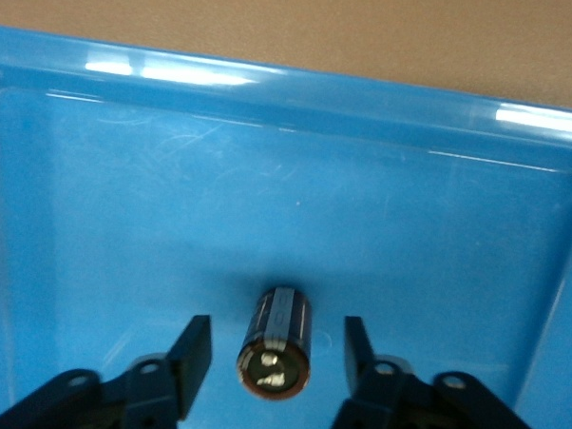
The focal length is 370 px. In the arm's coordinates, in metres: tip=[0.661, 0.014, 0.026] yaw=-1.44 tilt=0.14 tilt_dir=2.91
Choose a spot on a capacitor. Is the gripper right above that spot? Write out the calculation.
Capacitor: at (275, 342)
Going straight down, the gripper lands at: (276, 347)
Gap right in the picture ≈ 0.003 m
Gap up in the picture ≈ 0.013 m
Picture right, in the arm's axes = (cos(yaw), sin(yaw)) = (cos(-1.44), sin(-1.44)) = (0.130, -0.991)
Picture up, in the arm's axes = (-sin(yaw), cos(yaw)) = (0.991, 0.130)
Move = gap right * picture right + gap up * picture up = 0.003 * (0.130, -0.991) + 0.013 * (0.991, 0.130) = (0.013, -0.001) m
Goal = tip + move = (0.661, 0.014) + (0.013, -0.001) = (0.674, 0.013) m
Distance to move = sqrt(0.013^2 + (-0.001)^2) = 0.013 m
Lined up (within 0.02 m)? 0.013 < 0.02, so yes
